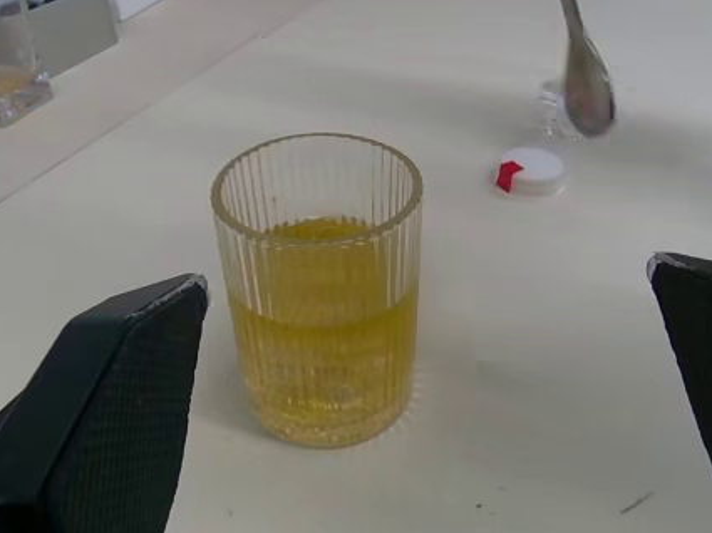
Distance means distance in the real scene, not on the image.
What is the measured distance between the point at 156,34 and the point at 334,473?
0.460 meters

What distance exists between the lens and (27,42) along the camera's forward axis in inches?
17.36

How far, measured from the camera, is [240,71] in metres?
0.505

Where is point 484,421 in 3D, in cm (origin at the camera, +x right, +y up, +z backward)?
(4.9, -5.8, -25.3)

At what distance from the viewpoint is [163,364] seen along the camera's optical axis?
83 mm

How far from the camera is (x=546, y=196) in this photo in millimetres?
367

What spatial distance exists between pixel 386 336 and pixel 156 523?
148mm

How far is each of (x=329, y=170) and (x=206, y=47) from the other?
35.2 centimetres

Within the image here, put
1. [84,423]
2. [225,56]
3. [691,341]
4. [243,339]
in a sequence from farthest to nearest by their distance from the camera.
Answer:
1. [225,56]
2. [243,339]
3. [691,341]
4. [84,423]

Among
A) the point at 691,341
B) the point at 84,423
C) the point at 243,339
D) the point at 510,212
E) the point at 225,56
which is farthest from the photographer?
the point at 225,56

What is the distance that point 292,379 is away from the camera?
0.742ft

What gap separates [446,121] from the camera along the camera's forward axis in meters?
0.435

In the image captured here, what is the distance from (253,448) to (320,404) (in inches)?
1.42

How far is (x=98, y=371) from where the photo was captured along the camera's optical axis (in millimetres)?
67

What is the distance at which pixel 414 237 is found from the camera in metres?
0.214

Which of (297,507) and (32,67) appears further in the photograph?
(32,67)

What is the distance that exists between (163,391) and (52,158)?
0.380 m

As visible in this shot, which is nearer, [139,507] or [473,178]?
[139,507]

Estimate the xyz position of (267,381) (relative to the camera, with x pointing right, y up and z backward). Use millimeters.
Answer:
(-30, -39, -231)

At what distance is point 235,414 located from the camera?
0.260 m

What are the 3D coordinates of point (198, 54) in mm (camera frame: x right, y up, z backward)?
(-128, 172, -530)

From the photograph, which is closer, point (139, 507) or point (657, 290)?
point (139, 507)

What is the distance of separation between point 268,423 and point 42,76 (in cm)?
34.2
